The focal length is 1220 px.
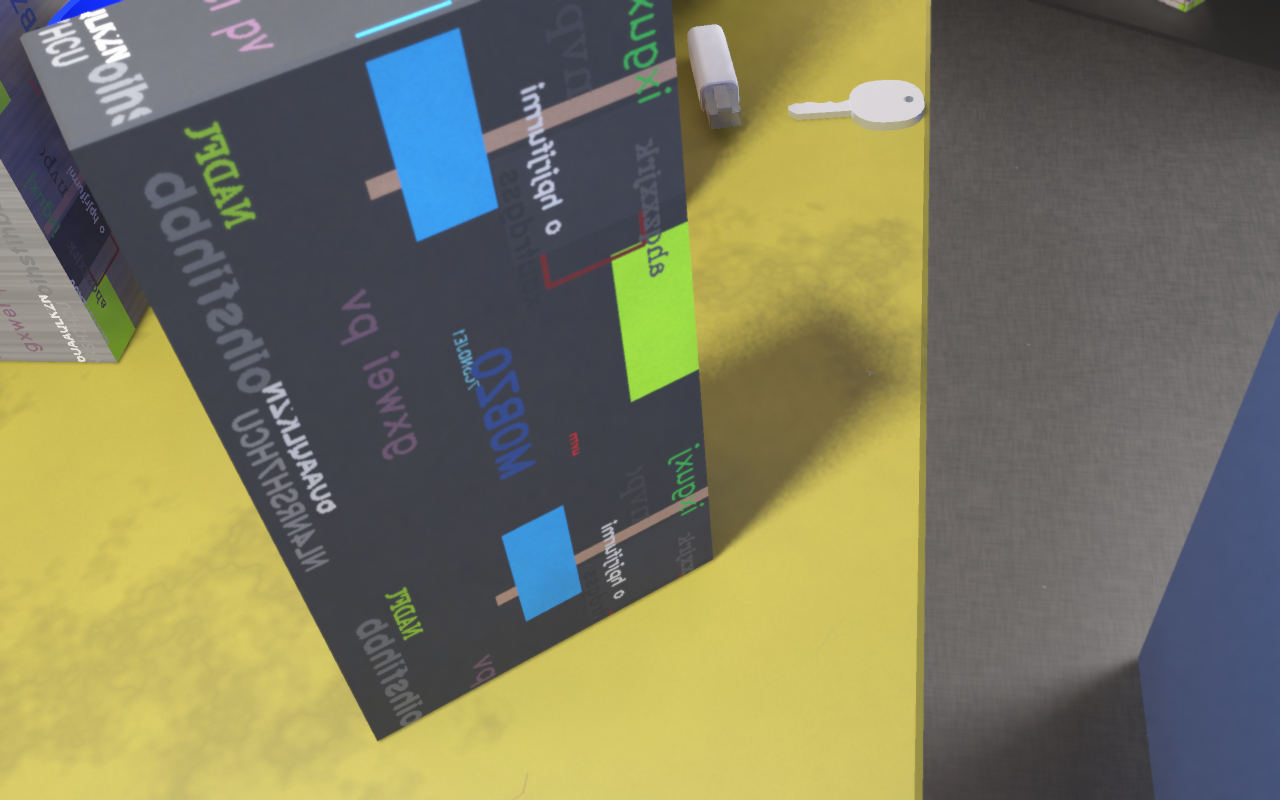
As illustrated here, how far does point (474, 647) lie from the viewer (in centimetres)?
29.7

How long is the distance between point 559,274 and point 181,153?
0.076 meters

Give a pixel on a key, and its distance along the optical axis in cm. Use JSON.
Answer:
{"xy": [871, 106], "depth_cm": 45.6}

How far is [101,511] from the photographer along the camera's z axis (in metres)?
0.360

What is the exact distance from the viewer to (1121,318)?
4.600 ft

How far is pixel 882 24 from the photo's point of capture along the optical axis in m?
0.500

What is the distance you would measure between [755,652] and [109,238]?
247mm

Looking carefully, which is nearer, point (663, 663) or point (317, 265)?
point (317, 265)

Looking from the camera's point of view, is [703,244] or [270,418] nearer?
[270,418]

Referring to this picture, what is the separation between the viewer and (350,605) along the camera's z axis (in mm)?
263

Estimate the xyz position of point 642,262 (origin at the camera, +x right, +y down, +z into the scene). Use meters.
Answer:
(0.001, -0.027, 0.244)

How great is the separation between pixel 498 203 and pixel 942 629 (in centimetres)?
101.5

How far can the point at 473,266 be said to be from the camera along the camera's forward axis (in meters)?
0.222

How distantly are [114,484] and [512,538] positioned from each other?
15.6 centimetres

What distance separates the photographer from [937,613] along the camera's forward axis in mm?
1162

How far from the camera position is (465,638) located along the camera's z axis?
29.3 cm

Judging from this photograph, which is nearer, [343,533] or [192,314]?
[192,314]

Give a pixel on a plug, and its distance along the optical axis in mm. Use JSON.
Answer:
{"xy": [714, 76], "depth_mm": 461}

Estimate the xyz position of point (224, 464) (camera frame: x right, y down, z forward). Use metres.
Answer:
(-0.125, 0.019, 0.368)
